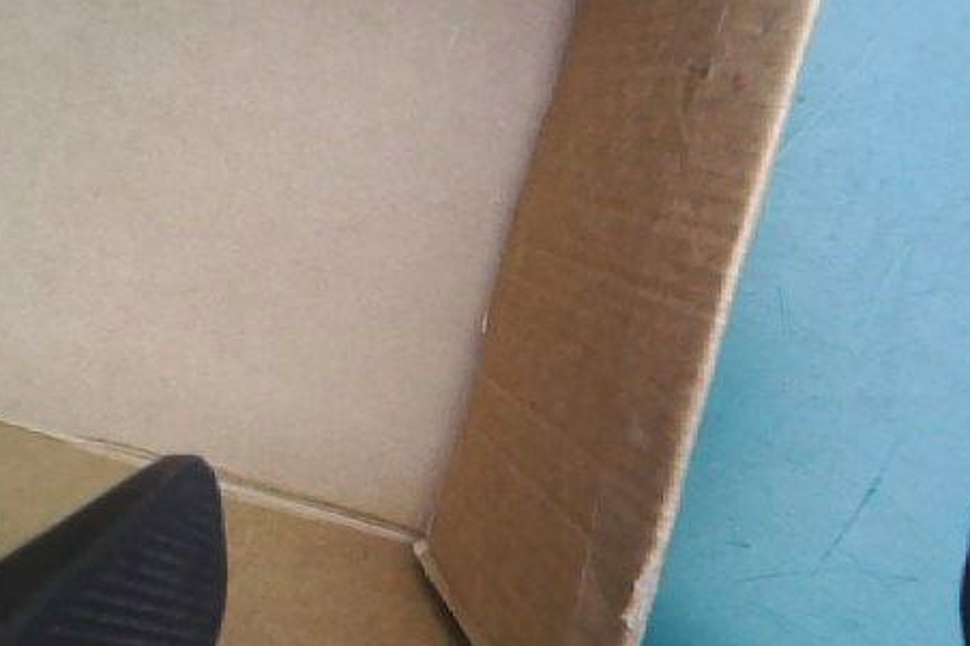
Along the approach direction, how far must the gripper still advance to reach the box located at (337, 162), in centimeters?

Approx. 17.9 cm.

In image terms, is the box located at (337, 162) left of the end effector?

Yes.

